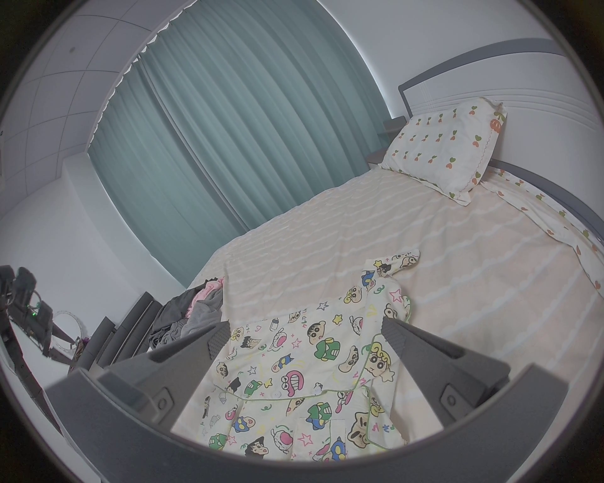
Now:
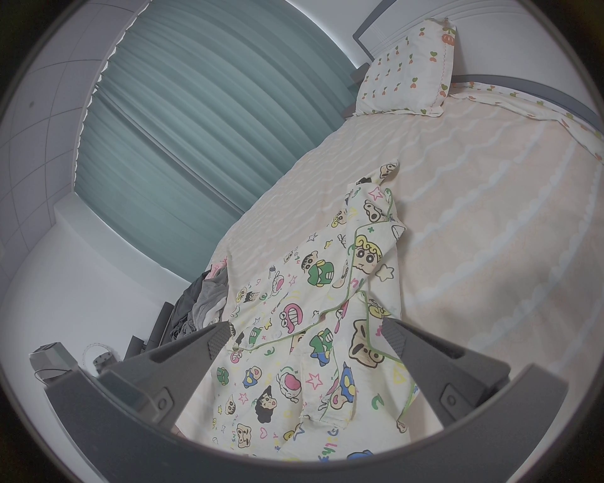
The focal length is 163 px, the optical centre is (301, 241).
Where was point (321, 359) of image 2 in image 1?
[315, 424]
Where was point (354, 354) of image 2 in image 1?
[352, 438]
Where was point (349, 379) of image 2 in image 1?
[340, 449]
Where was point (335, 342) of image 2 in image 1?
[333, 419]
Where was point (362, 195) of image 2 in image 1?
[384, 296]
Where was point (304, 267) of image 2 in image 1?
[310, 334]
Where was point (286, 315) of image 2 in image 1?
[287, 379]
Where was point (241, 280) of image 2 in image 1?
[237, 314]
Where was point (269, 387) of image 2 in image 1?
[262, 437]
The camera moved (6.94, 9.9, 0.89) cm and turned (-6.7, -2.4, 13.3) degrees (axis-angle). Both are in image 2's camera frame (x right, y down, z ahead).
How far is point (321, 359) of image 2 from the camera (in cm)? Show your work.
In image 1: (315, 424)
Lens distortion: too large to triangulate
Depth by eye ≈ 19.9 cm
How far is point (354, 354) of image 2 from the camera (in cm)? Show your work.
In image 1: (352, 438)
Lens distortion: too large to triangulate
Depth by eye ≈ 12.5 cm
